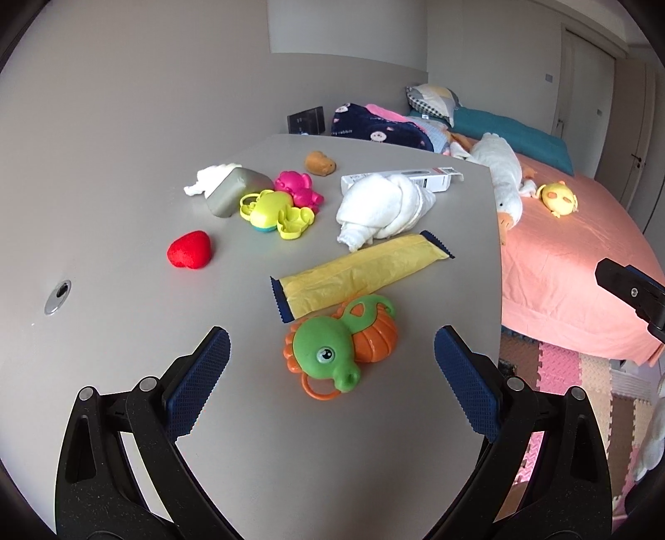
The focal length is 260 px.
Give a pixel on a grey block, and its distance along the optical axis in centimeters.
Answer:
(232,192), 25.1 centimeters

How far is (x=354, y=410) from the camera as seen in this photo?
0.426 feet

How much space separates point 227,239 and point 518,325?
1.10 meters

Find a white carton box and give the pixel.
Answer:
(419, 181)

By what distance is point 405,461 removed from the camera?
104mm

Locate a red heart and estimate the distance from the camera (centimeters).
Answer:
(188, 250), 20.6 centimeters

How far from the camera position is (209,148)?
0.41 m

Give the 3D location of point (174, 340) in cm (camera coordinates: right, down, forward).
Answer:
(-12.1, 5.8, 16.2)

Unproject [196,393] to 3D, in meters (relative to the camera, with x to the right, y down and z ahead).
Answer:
(-0.047, 0.044, 0.070)

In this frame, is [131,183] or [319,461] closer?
[319,461]

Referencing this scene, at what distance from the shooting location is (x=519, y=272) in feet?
2.41

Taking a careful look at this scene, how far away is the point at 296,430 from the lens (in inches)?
4.76

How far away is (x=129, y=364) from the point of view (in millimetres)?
142

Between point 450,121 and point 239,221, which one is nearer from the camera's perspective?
point 239,221

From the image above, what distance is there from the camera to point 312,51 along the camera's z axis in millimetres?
543

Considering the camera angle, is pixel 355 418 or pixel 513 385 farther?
pixel 355 418

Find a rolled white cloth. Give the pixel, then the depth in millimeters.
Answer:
(384, 211), 200 millimeters

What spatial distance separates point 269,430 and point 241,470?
31mm

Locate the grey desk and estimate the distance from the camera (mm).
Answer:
[124, 232], 279 mm

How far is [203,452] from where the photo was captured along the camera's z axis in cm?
10.5

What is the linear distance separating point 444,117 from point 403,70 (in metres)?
0.45

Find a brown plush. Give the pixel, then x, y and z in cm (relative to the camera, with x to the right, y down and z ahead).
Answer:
(320,162), at (-1.9, -14.2, 33.8)

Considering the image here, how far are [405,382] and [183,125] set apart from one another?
0.48 metres
